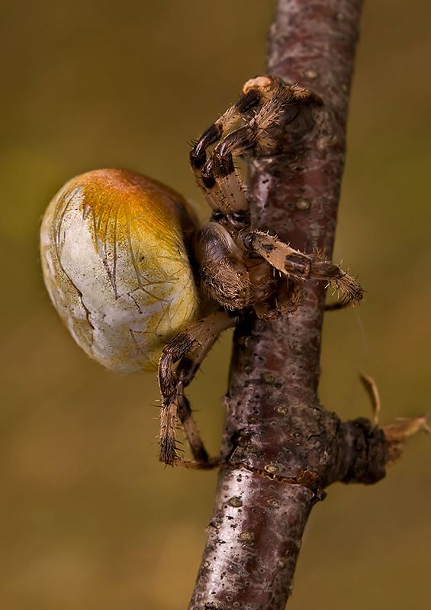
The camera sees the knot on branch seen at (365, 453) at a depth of 2.0 inches.
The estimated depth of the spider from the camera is 2.0 inches.
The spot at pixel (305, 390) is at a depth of 1.9 inches.
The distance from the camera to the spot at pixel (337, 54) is 2.1 inches.
